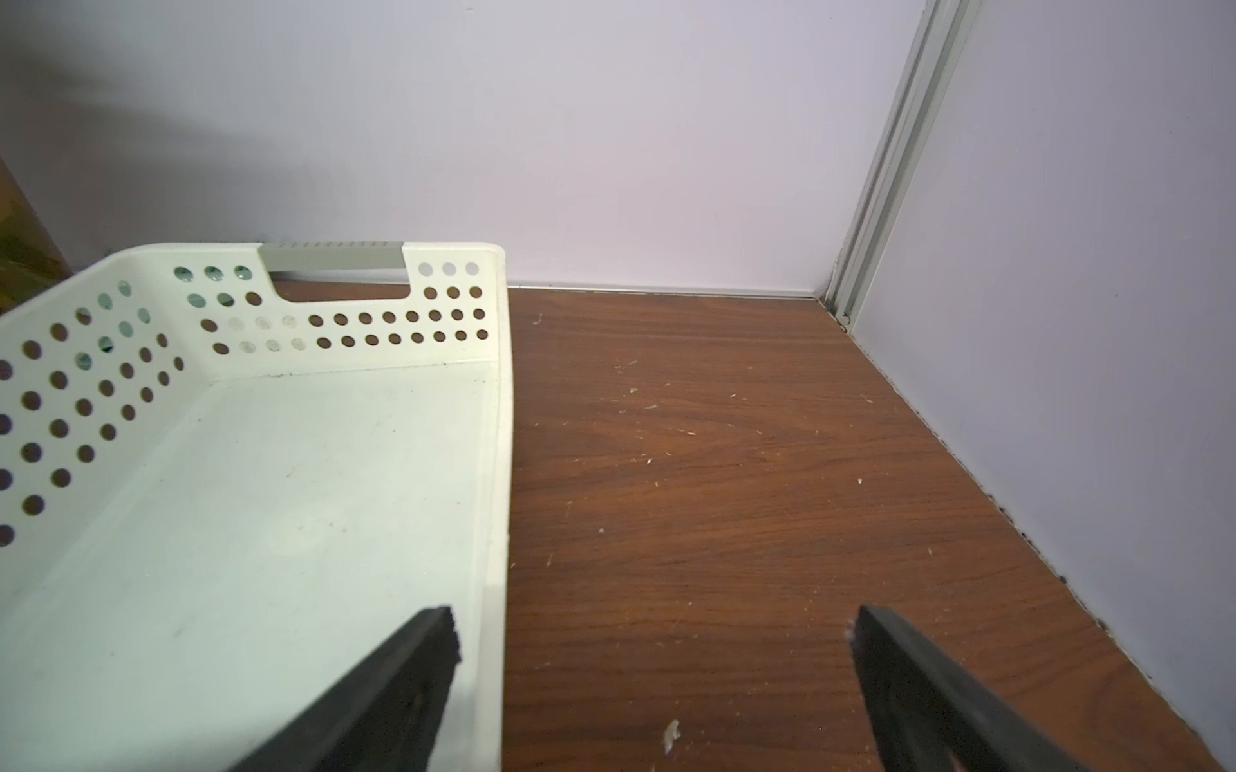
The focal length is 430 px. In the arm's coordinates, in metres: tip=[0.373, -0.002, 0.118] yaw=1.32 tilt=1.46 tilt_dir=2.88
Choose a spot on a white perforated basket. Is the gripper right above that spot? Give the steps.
White perforated basket: pixel (255, 454)
Going straight down, the gripper lands: below the image
Gap right in the image ≈ -0.223 m
Gap up in the image ≈ 0.140 m
Image right, in the arm's axes = (cos(yaw), sin(yaw)) = (cos(1.32), sin(1.32)) = (0.248, 0.969)
Image up, in the arm's axes = (-sin(yaw), cos(yaw)) = (-0.969, 0.248)
Move = gap right × image right + gap up × image up = -0.223 × (0.248, 0.969) + 0.140 × (-0.969, 0.248) = (-0.191, -0.181) m
New position = tip + move = (0.373, -0.002) + (-0.191, -0.181) = (0.182, -0.183) m
Length of the move = √((-0.191)² + (-0.181)²) = 0.263 m
Lined up (within 0.02 m)? 0.263 ≥ 0.02, so no
